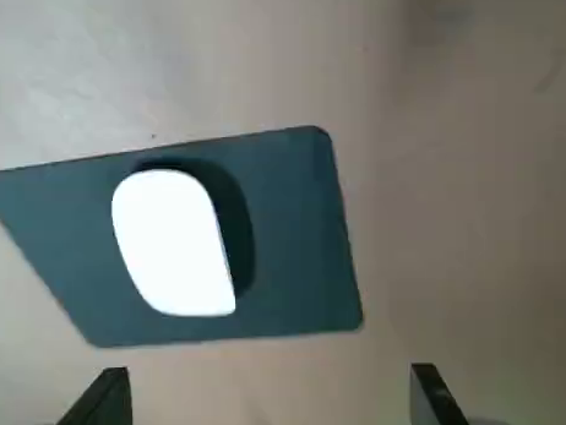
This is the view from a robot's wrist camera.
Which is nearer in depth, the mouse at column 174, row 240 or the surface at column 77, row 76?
the surface at column 77, row 76
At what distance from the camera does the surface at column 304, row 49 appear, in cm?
21.3 cm
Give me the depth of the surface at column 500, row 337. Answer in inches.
13.0 in
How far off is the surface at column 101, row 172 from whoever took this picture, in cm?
26.6 cm
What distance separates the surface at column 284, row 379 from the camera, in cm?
37.9 cm
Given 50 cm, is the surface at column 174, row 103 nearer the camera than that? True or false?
true
